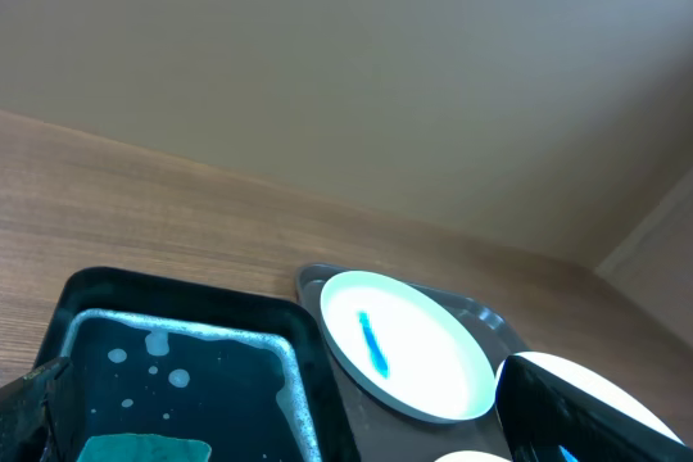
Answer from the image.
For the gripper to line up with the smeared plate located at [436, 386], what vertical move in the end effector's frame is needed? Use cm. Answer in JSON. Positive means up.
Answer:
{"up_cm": -22.9}
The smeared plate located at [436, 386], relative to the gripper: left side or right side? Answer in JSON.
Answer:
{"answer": "right"}
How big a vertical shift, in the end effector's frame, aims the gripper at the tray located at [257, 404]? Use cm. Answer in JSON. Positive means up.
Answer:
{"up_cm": -16.7}
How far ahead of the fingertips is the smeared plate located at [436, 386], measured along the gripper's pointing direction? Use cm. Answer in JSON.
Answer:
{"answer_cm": 21.5}
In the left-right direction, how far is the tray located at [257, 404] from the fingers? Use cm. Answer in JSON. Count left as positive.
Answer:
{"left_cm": 2.3}
